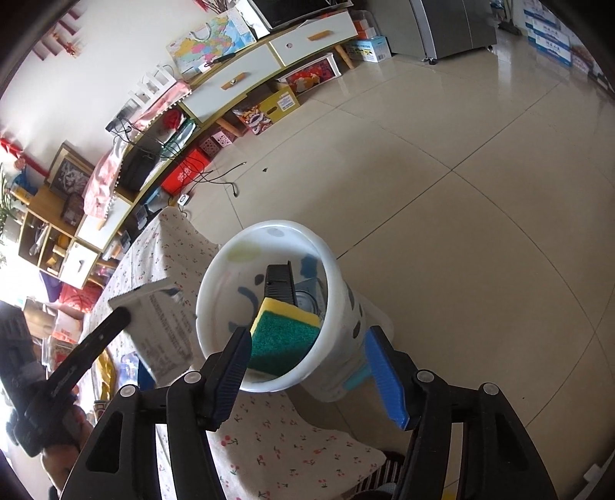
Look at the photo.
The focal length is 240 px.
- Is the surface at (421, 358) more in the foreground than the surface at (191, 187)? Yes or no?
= Yes.
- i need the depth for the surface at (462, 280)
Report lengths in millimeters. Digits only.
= 431
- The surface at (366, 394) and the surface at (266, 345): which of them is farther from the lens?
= surface at (366, 394)
